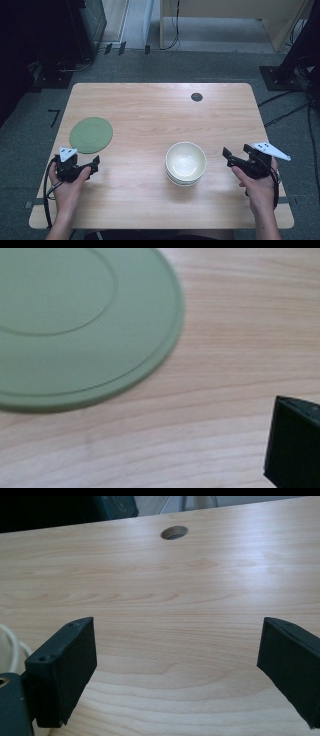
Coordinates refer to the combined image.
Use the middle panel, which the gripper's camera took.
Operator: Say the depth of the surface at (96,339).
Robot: 6.6 inches.
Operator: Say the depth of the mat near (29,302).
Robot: 6.8 inches.
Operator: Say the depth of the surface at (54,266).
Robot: 7.6 inches.
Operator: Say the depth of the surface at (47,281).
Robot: 7.2 inches.
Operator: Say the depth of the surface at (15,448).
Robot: 5.1 inches.
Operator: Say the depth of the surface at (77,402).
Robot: 5.7 inches.
